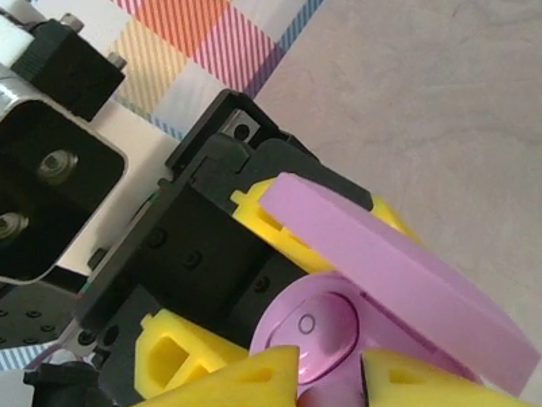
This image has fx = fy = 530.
From the camera, how far is the surface at (419, 27)? (in cm) A rough figure will do. Just the number.
51
From the camera, how far is the surface at (506, 381)? (in cm) A rough figure will do. Just the number.
7
From the camera, how far is the lid @ (398, 268)? (in cm) A rough figure will do. Just the number.
8
